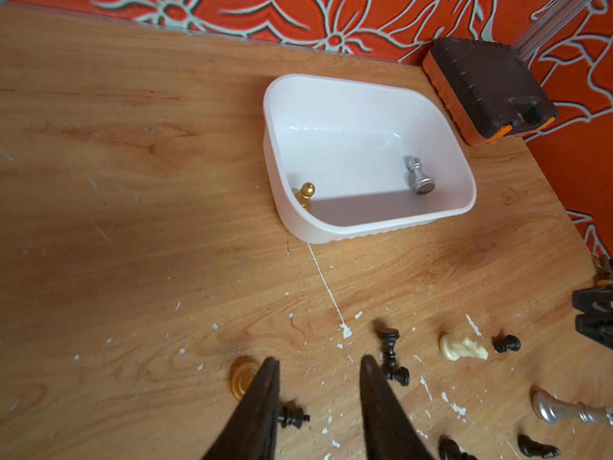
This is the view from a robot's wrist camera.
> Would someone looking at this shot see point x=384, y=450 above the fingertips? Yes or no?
No.
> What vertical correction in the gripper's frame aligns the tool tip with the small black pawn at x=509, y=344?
17.5 centimeters down.
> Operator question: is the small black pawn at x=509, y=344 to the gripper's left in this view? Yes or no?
No.
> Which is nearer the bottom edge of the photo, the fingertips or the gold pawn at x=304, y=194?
The fingertips.
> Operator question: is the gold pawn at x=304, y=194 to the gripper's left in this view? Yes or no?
Yes.
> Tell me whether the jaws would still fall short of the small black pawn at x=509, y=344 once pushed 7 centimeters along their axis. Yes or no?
Yes.
